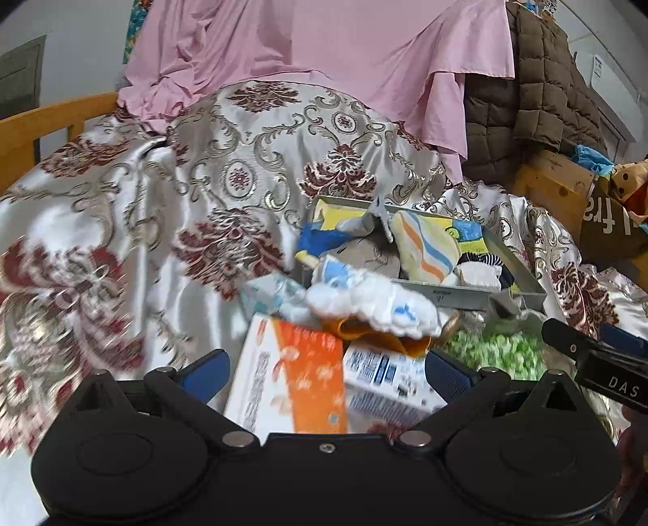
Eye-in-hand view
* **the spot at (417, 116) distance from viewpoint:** 82.2 centimeters
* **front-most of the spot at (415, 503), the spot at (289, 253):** The spot at (415, 503)
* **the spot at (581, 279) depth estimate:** 39.4 centimeters
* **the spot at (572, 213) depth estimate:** 52.1 centimeters
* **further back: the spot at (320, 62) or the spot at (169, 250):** The spot at (320, 62)
